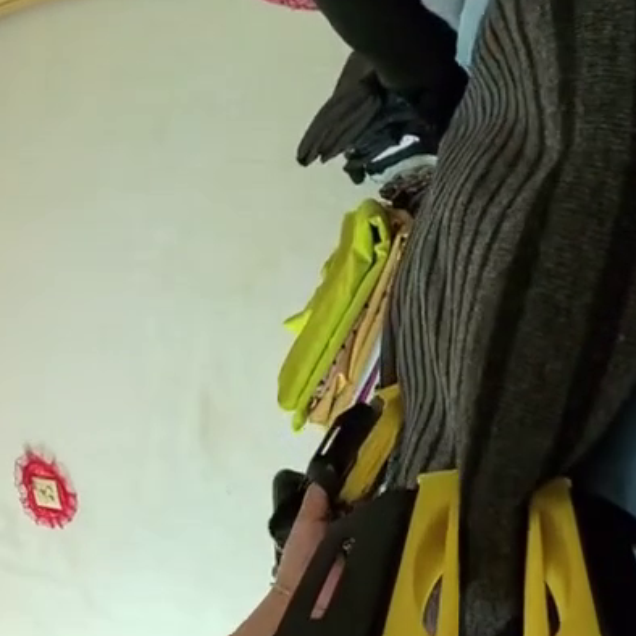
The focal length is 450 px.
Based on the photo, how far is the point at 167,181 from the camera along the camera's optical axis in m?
1.18

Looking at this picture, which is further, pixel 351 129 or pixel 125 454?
pixel 125 454

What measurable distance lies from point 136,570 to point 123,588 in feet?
0.39

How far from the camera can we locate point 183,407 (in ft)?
4.30

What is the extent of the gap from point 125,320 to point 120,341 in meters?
0.06

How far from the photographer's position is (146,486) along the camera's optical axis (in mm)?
1365

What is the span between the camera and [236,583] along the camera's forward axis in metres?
1.43

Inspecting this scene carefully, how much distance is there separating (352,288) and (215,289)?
519 mm

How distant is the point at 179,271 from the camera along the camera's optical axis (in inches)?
48.40

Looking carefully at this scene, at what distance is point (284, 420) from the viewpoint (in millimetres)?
1304

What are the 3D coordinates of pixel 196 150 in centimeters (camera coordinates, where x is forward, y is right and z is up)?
(116.1, -31.8, 42.3)

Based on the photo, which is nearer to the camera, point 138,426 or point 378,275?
point 378,275

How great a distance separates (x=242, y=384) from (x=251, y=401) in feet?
0.17

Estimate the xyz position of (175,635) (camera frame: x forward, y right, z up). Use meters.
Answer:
(1.503, -0.664, -1.139)

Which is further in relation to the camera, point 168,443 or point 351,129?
point 168,443

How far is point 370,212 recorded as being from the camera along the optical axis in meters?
0.89

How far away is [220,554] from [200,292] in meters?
0.84

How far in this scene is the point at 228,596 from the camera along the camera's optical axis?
1448mm

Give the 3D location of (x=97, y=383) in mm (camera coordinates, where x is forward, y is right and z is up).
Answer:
(1306, -649, -139)

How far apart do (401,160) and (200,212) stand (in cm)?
61.3

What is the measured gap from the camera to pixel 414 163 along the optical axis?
744 millimetres
